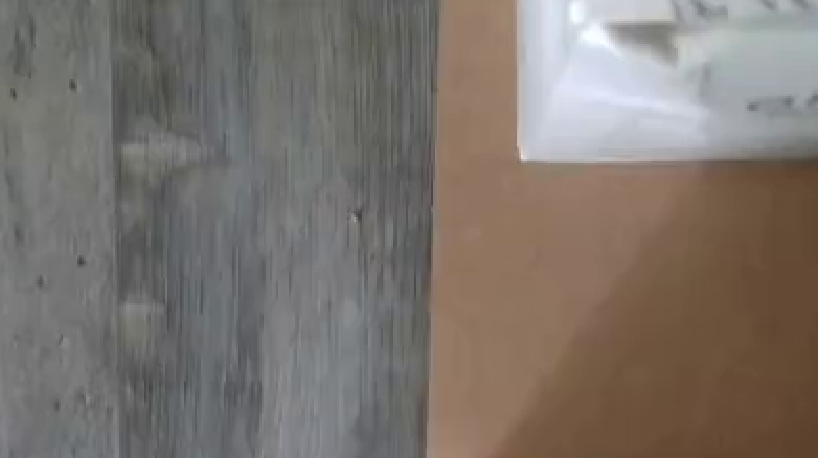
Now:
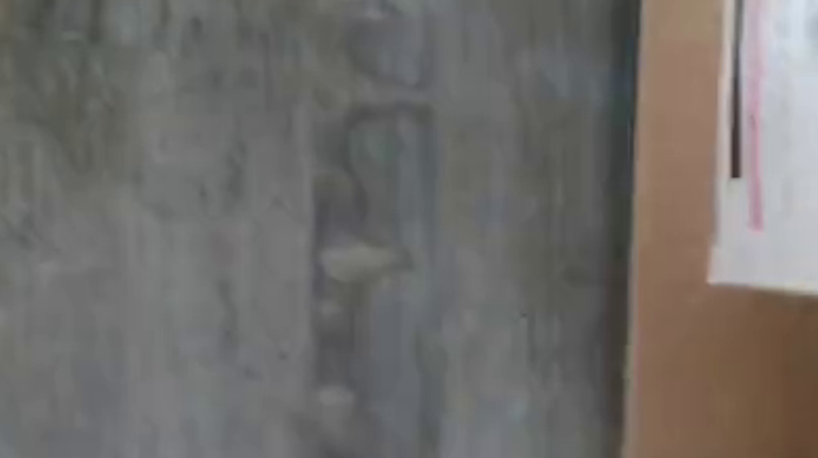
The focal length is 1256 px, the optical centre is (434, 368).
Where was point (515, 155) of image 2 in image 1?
[341, 33]
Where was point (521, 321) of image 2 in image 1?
[350, 222]
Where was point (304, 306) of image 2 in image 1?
[104, 203]
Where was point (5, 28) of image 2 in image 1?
out of view
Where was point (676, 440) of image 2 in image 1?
[485, 337]
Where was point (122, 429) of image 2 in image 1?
out of view
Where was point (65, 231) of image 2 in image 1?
out of view
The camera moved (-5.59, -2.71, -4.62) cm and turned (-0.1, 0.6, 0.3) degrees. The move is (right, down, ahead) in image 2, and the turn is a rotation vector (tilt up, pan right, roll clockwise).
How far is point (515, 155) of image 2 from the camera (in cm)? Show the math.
Same point in image 1: (341, 33)
Lens distortion: small
Without the rotation = (341, 33) rotated by (0.1, -0.6, -0.3) degrees = (326, 31)
Shift in x = 326 − 515 = -189 px
Pixels from centre = 326 − 434 = -108 px
Depth = (focal length × move right − pixels from centre × move ahead) ÷ shift = (1256 × (-5.59) − (-108) × (-4.62)) ÷ (-189) = (-7021.04 − 498.96) ÷ (-189) = -7520 ÷ (-189) = 39.8 cm
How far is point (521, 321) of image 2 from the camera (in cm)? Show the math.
Same point in image 1: (350, 222)
Lens distortion: small
Without the rotation = (350, 222) rotated by (0.1, -0.6, -0.3) degrees = (336, 220)
Shift in x = 336 − 521 = -185 px
Pixels from centre = 336 − 434 = -98 px
Depth = (focal length × move right − pixels from centre × move ahead) ÷ shift = (1256 × (-5.59) − (-98) × (-4.62)) ÷ (-185) = (-7021.04 − 452.76) ÷ (-185) = -7473.8 ÷ (-185) = 40.4 cm
